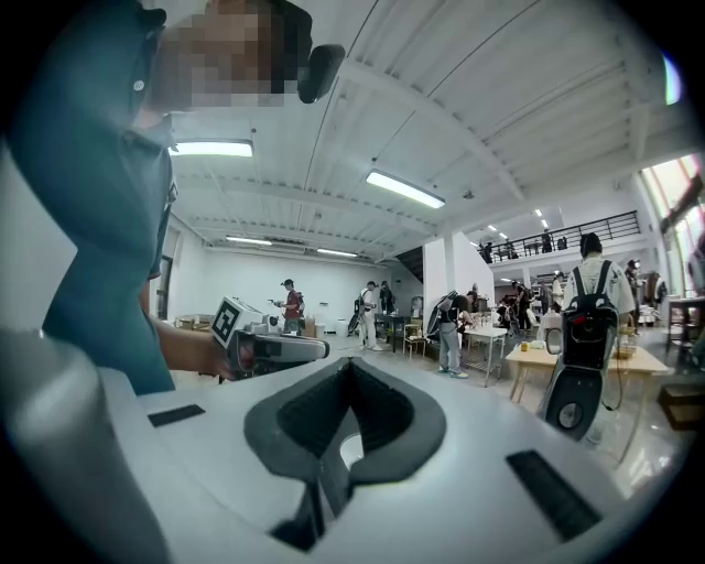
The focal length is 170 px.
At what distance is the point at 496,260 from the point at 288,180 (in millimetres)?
5896

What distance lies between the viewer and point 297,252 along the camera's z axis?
4909mm

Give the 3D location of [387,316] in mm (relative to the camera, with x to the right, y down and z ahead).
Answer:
(837, 1023, 4098)

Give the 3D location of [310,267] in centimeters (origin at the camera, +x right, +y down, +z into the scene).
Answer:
(-143.5, -31.1, 522.4)

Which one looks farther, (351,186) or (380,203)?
(380,203)

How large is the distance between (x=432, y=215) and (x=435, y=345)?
106.05 inches

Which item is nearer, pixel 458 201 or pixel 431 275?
pixel 458 201

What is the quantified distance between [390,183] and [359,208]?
1.10 m

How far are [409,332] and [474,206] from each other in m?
2.92

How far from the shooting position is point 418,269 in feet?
14.45

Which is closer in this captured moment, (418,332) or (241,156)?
(241,156)

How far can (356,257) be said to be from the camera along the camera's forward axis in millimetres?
5175

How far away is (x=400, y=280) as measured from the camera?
202.34 inches

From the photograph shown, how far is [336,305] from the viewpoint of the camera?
5.42 m

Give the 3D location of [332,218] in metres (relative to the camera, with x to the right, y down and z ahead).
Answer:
(-0.470, -1.226, 3.352)

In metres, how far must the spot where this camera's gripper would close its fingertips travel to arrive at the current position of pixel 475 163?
2.51

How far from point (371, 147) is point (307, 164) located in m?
0.83

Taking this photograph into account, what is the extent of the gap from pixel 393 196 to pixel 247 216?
3.02 metres

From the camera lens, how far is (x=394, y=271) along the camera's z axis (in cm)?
521.1

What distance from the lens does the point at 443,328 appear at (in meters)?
2.38

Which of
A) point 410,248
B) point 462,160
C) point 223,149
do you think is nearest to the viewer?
point 223,149

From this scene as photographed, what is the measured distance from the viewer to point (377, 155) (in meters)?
1.66

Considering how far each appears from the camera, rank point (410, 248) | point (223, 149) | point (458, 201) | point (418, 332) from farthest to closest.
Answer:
point (410, 248) > point (418, 332) > point (458, 201) > point (223, 149)

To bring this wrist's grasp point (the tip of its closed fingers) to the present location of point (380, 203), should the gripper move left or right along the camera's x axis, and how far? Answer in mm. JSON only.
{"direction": "right", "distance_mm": 462}

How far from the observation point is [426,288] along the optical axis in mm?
3704

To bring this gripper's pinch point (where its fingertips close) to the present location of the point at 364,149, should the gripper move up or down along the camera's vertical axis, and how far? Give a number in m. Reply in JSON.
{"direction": "up", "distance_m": 1.483}

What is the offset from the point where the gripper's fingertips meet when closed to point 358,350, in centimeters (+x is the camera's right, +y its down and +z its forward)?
(10.8, 174.5, 368.1)
